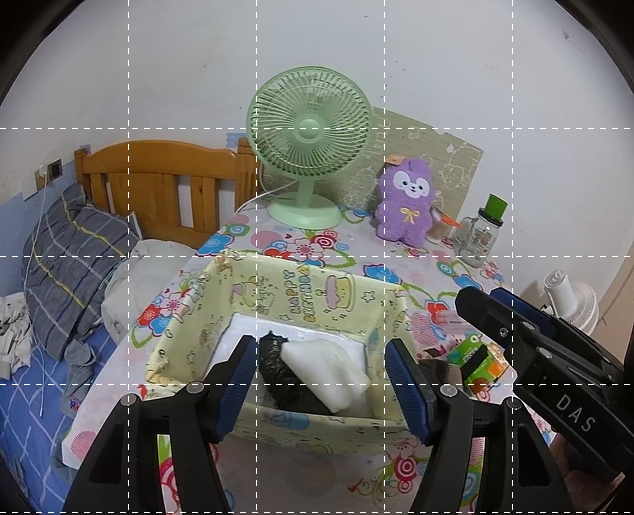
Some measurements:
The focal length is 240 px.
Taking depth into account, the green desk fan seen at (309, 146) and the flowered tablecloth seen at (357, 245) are 0.22 m apart.
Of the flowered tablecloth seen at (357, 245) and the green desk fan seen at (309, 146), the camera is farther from the flowered tablecloth.
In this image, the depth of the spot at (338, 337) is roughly 0.29 m.
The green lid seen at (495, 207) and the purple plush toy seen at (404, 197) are 0.23 m apart.
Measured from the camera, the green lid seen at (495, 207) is 0.44 m away.
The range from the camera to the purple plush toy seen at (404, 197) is 0.50 m.
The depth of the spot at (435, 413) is 0.07 m.
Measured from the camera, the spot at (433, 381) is 0.08 m away.
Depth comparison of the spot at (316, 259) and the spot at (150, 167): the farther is the spot at (150, 167).
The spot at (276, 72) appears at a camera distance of 0.44 m.
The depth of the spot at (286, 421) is 0.13 m.
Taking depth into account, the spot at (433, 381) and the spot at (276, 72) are 0.68 m apart.
